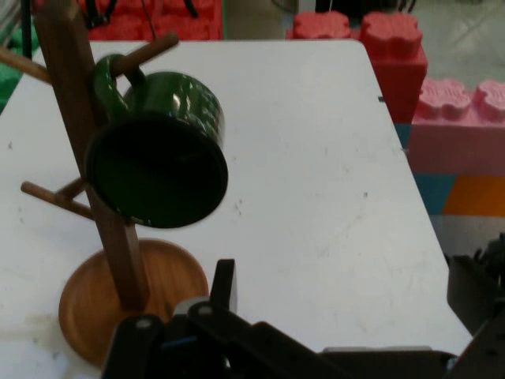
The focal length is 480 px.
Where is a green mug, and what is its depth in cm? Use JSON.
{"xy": [156, 167], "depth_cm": 35.7}
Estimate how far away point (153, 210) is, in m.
0.336
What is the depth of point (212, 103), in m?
0.335
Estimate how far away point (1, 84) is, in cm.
96.3
